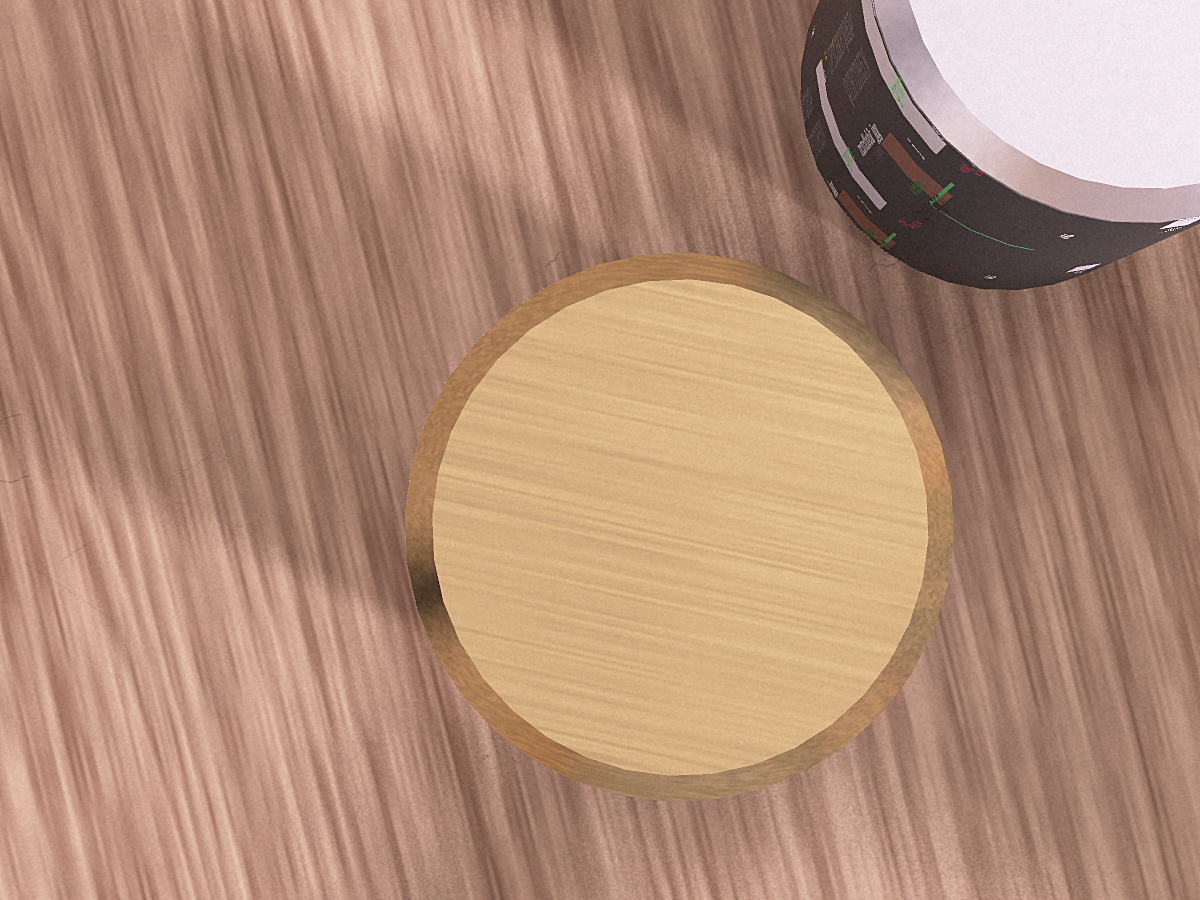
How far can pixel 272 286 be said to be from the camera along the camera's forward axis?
1.322ft

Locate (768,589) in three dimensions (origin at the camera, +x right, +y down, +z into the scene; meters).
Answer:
(0.022, 0.019, 0.292)

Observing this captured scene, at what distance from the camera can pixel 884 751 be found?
1.317 ft

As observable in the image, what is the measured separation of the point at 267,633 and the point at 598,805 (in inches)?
2.68

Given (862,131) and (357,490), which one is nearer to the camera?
(862,131)

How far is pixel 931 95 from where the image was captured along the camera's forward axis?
29.5 cm

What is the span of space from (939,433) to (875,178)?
6.6 centimetres

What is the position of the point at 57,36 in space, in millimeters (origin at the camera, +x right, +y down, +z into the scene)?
(-100, -76, 404)

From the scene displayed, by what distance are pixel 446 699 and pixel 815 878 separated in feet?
0.24

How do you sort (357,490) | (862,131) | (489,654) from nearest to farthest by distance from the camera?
(489,654) → (862,131) → (357,490)

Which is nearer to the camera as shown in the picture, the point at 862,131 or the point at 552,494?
the point at 552,494

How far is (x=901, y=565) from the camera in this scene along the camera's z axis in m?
0.29

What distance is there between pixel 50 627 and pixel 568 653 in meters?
0.15

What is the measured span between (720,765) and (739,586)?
0.078 ft

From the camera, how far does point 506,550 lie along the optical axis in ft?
0.96

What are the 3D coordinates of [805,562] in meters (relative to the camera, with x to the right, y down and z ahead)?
(0.027, 0.015, 0.292)

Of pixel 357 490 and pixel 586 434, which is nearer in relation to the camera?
pixel 586 434

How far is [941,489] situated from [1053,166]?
0.05 meters

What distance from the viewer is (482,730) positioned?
1.317 ft

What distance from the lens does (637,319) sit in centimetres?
29.3

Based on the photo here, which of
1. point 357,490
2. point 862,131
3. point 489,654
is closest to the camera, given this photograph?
point 489,654

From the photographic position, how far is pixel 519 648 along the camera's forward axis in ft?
0.96

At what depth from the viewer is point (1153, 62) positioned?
0.961 feet
